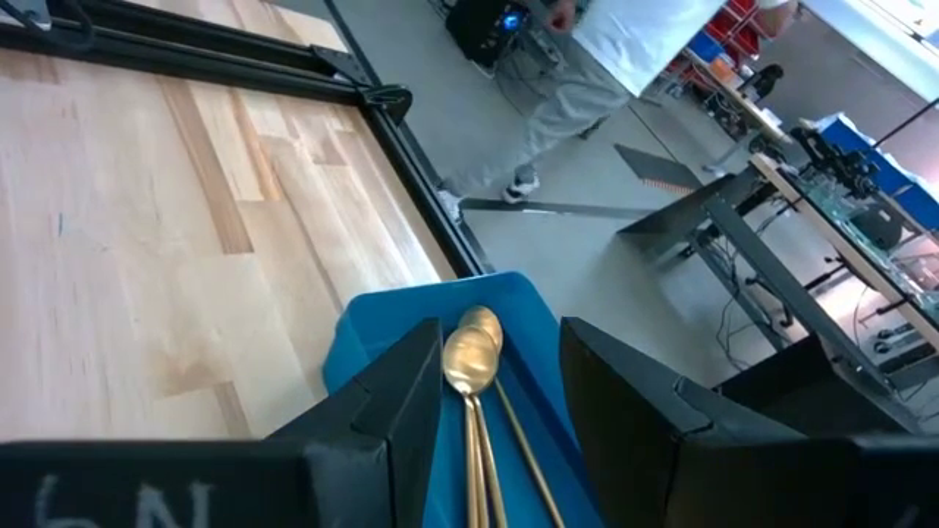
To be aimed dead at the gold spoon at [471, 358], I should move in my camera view down.
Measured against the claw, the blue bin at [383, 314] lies left.
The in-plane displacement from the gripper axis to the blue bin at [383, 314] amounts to 2.7 inches to the left and 3.8 inches down.
